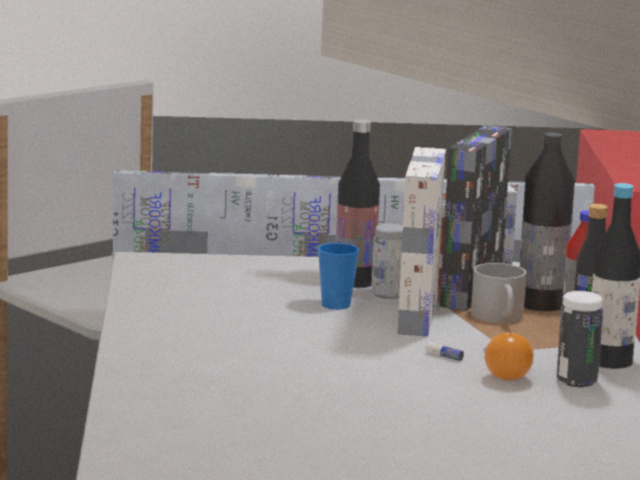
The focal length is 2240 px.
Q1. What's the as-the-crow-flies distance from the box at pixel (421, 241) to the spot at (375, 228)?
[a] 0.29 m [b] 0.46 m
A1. a

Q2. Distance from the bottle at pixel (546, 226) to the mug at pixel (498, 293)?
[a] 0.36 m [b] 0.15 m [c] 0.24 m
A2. b

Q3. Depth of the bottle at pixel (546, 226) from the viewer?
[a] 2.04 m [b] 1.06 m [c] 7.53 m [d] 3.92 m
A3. d

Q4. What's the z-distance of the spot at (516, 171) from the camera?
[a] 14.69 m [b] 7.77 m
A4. b

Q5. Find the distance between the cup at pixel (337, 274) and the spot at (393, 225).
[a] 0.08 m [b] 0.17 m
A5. b

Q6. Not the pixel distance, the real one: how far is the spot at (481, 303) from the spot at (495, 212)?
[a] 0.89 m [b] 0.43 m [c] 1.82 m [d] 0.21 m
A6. d

